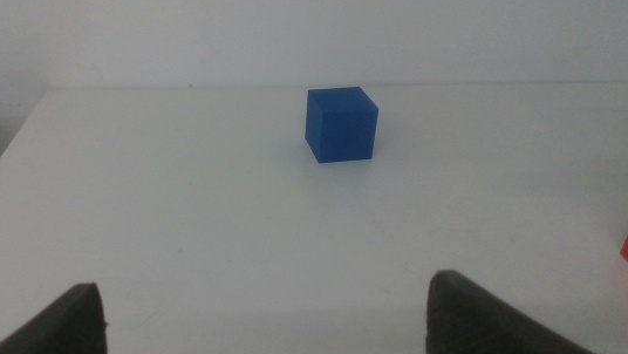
Is the red cube at (625, 249) sitting left or right of the fingertips? -> right
